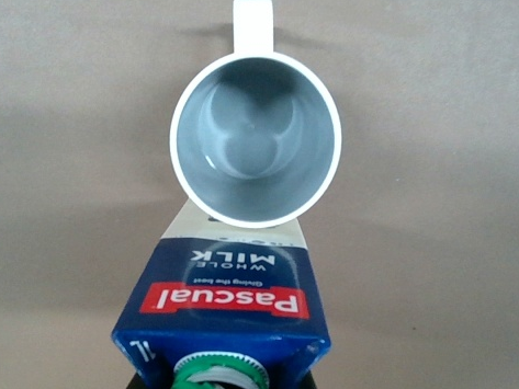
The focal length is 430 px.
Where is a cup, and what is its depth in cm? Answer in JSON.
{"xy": [257, 128], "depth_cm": 28.3}
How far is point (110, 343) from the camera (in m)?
0.33
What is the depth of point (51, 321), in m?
0.33
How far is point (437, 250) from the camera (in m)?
0.31
